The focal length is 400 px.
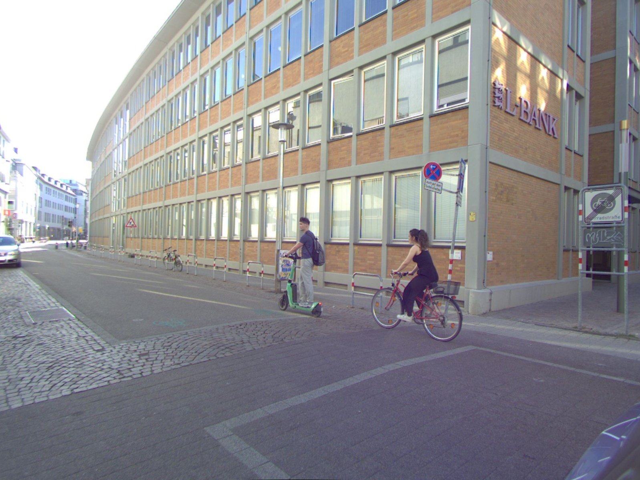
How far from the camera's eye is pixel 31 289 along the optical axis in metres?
10.1

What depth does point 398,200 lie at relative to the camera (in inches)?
440

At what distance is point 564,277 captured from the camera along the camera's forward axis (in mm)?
12928

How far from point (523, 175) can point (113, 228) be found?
1496 inches

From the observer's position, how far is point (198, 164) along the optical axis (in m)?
20.6

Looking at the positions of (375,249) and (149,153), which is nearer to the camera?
(375,249)

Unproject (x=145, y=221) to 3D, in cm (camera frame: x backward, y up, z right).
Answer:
(-2842, 133, -1287)

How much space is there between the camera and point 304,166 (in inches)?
548

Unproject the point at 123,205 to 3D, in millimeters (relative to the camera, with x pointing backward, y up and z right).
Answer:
(-34402, 3012, -17617)

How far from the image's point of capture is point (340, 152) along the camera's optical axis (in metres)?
12.6

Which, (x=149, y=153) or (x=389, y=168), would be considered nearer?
(x=389, y=168)

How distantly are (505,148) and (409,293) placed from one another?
18.5 feet

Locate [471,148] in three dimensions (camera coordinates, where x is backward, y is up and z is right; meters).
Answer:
(-9.42, 2.05, 3.50)

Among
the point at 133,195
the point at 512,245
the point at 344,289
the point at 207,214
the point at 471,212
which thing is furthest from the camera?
the point at 133,195

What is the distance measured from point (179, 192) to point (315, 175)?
12.2 m

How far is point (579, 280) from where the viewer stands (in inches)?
526

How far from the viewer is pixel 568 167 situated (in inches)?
521

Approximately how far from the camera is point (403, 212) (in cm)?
1108

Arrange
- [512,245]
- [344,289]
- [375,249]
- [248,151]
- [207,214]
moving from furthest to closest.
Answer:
[207,214] → [248,151] → [344,289] → [375,249] → [512,245]

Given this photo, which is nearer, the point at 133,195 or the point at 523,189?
the point at 523,189

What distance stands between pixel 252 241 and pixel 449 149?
910 cm

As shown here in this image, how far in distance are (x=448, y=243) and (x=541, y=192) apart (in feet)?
13.2

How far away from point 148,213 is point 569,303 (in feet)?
82.9
